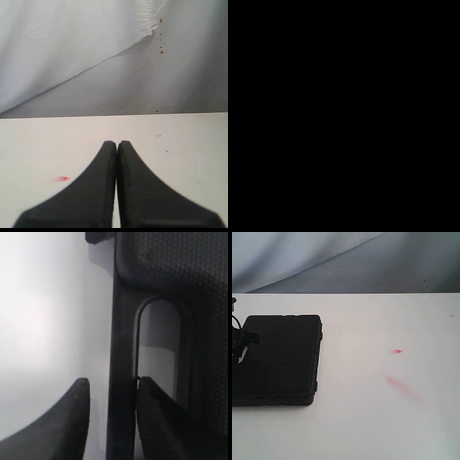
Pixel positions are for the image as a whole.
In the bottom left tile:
Q: the handle bar at 121,331 less than 0.02 meters from the end effector fingertips
(yes/no)
A: no
